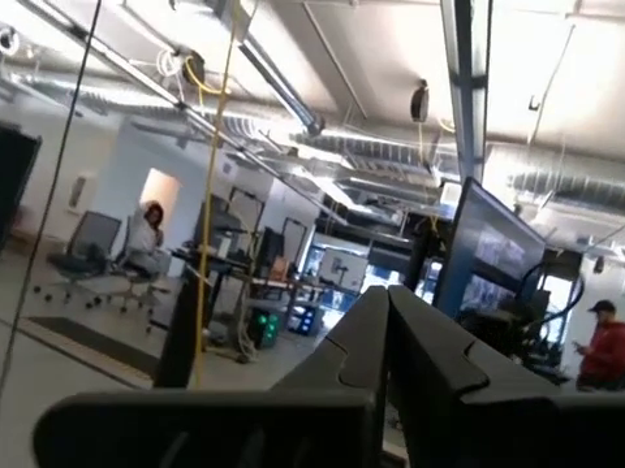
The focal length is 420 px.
the point at (142,74) vs the point at (302,183), which is further away
Comparing the point at (302,183) and the point at (142,74), the more distant object is the point at (302,183).

the depth at the point at (177,129)?
Measured from the camera, the point at (177,129) is 5.1 m away.

If I'm looking through this camera, how far away is the point at (388,254)?
In this image, the depth of the point at (388,254) is roughly 4.9 m.

depth of the point at (393,189)
The distance from the camera to the point at (393,189) is 5.0 m.

Say the depth of the point at (322,242).
Seen from the camera, the point at (322,242) lies at a depth of 5.1 m.

Need depth of the point at (112,102) from the camera.
From the lens, the point at (112,102) is about 5.0 m away.

